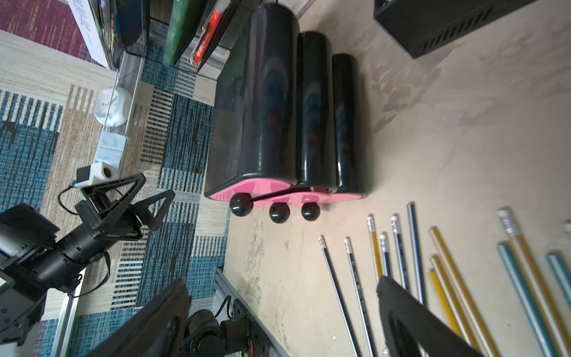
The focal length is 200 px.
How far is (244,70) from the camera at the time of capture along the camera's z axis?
24.3 centimetres

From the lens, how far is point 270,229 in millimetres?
488

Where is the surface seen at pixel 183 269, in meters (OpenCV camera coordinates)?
(-0.352, 0.309, 0.718)

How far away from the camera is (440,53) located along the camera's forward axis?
0.231m

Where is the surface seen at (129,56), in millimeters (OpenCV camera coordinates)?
(-474, -349, 624)

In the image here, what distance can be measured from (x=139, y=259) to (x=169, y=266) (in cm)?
9.2

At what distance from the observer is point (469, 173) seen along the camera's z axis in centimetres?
19.4

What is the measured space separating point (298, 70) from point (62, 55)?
2.456ft

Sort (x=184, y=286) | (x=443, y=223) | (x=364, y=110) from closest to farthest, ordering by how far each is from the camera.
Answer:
(x=184, y=286)
(x=443, y=223)
(x=364, y=110)

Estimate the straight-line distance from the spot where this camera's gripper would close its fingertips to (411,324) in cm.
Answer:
5.1

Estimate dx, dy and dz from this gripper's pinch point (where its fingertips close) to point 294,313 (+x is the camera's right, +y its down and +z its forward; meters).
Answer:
(0.024, 0.185, 0.277)

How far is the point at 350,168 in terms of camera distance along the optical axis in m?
0.246

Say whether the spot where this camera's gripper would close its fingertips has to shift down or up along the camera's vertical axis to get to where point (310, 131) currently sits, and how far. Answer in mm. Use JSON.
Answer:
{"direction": "up", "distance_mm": 98}

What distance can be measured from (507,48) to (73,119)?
0.898m

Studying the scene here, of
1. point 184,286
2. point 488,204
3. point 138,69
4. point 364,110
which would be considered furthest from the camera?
point 138,69

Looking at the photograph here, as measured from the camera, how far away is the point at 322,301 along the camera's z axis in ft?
1.053

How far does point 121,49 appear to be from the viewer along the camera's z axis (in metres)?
0.520

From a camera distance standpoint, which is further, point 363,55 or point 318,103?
point 363,55

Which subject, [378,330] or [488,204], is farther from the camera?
[378,330]

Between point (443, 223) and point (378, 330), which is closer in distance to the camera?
point (443, 223)

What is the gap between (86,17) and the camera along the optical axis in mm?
382

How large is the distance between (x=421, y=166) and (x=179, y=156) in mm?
725

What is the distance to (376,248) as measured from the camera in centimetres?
25.9

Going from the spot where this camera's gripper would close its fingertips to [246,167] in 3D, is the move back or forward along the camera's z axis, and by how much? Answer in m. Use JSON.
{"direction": "forward", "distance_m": 0.104}

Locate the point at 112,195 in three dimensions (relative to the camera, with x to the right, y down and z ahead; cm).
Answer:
(-26.9, 2.8, 31.9)

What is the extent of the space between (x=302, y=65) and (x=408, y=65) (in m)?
0.141

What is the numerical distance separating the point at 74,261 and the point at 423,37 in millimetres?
555
